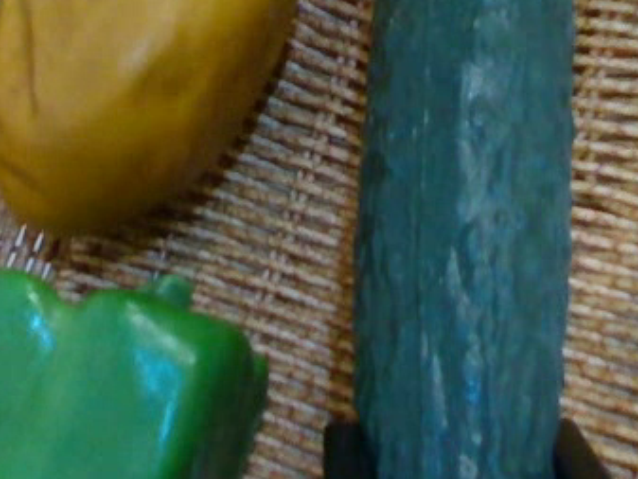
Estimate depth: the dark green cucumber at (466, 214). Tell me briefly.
I'd estimate 16.0 cm.
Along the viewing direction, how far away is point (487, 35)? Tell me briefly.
Point (487, 35) sits about 16.6 cm away.
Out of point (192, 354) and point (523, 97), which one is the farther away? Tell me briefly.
Point (192, 354) sits farther back.
